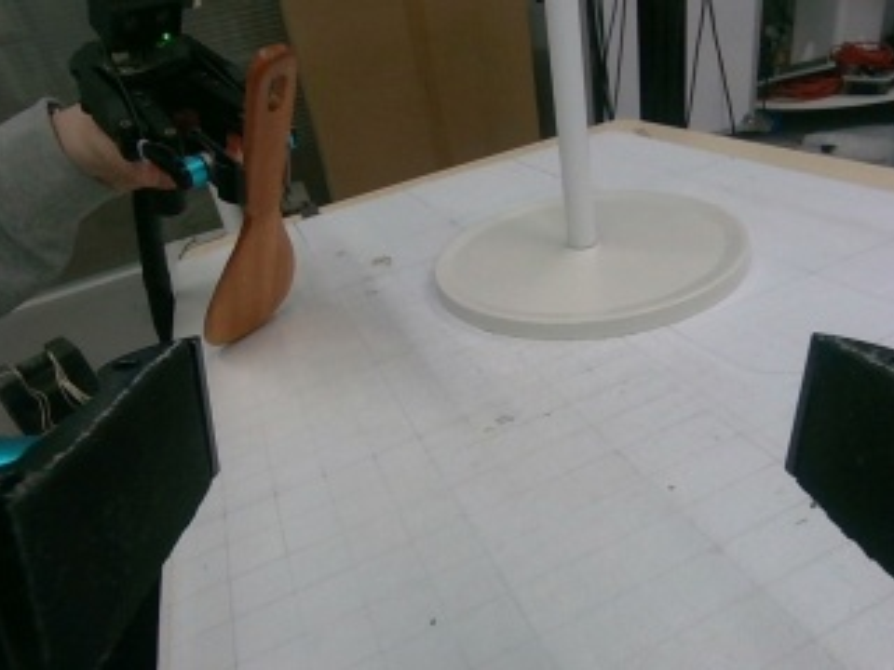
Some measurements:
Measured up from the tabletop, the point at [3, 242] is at 0.099 m.
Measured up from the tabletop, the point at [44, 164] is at 0.139 m.
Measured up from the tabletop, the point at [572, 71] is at 0.126 m.
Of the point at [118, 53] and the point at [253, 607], the point at [118, 53] is higher.
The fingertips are 0.122 m off the tabletop.
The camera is 0.183 m above the tabletop.
